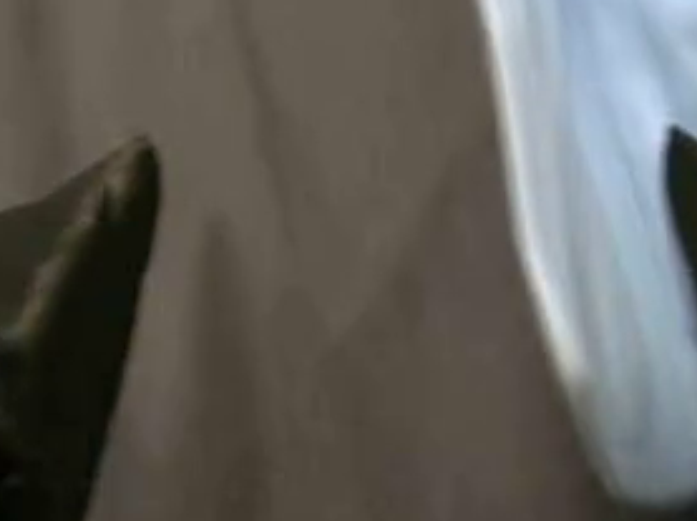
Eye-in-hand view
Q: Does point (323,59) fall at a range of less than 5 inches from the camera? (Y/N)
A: N
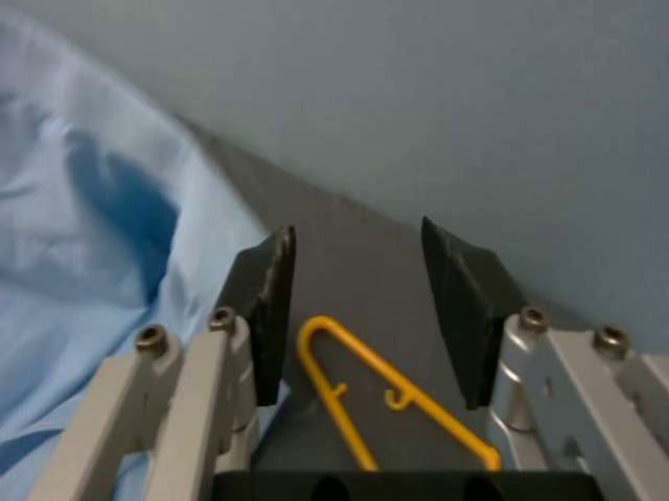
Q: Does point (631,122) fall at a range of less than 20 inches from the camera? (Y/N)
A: Y
